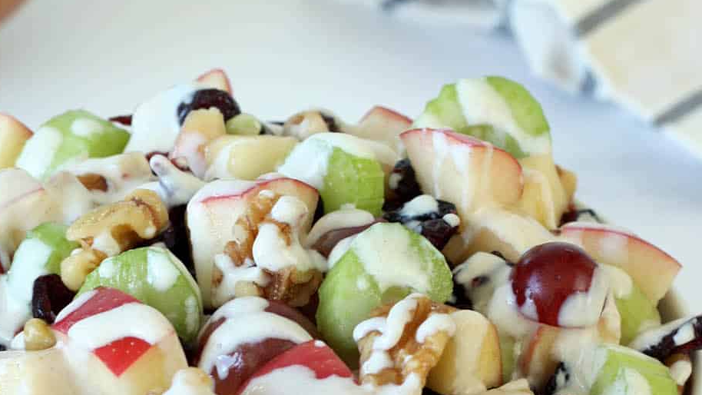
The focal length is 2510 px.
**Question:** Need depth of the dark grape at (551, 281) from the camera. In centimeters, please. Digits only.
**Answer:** 46.8

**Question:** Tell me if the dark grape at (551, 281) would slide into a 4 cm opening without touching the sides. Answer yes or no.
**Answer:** Yes.

